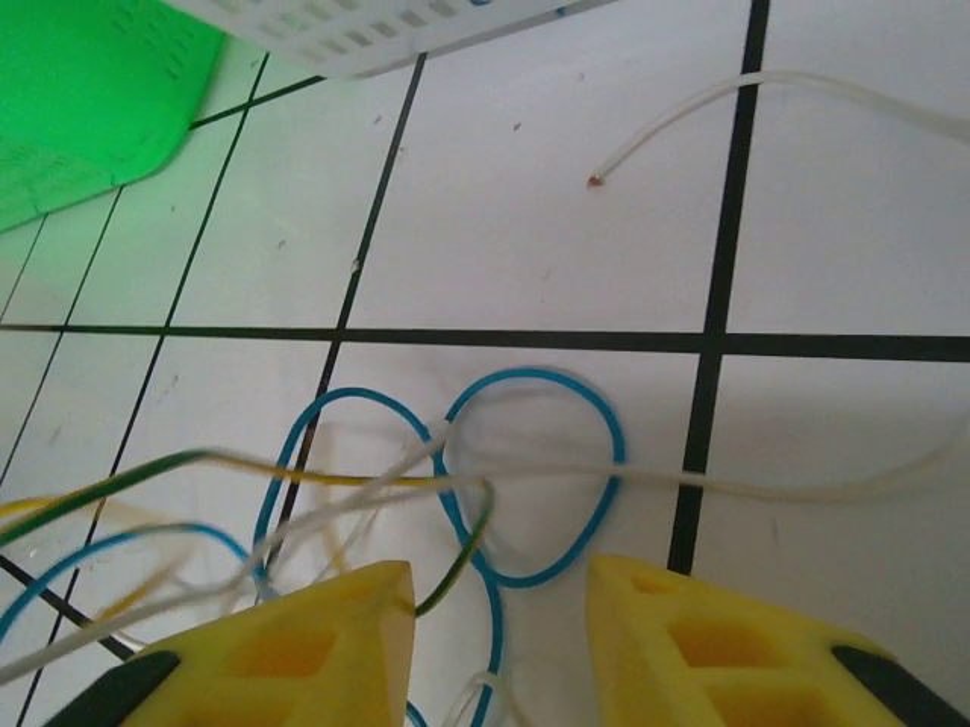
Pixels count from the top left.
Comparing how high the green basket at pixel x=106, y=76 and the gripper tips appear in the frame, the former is higher.
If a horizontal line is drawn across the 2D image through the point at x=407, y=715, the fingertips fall above it.
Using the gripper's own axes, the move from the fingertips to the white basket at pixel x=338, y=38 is 1.7 in to the left, 3.2 in up and 5.0 in forward.
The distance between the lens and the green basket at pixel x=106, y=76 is 9.0 in.
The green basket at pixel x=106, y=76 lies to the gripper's left.
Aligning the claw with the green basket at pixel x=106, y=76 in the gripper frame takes 5.9 in to the left and 2.8 in up.
